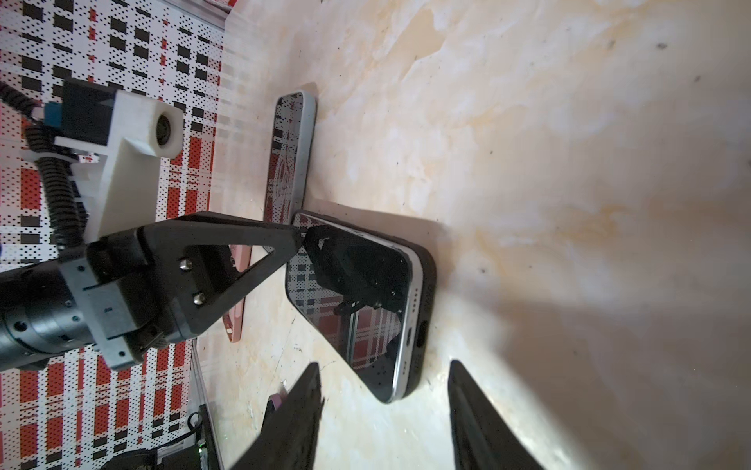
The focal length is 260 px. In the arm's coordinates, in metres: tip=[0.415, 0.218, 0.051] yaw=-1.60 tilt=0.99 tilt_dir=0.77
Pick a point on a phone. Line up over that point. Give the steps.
Phone: at (357, 310)
Going straight down, the gripper lands at: (441, 356)
Error right in the picture ≈ -0.044 m
Error up in the picture ≈ 0.018 m
Picture right, in the arm's axes = (cos(yaw), sin(yaw)) = (cos(-1.60), sin(-1.60)) = (-0.029, -1.000)
Picture up, in the arm's axes = (-sin(yaw), cos(yaw)) = (1.000, -0.029)
Move = error right · picture right + error up · picture up = -0.044 · (-0.029, -1.000) + 0.018 · (1.000, -0.029) = (0.019, 0.043) m
Target = tip + move = (0.415, 0.218) + (0.019, 0.043) = (0.434, 0.261) m
Distance to move = √(0.019² + 0.043²) = 0.047 m
Lined up already (within 0.02 m)? 0.047 ≥ 0.02, so no
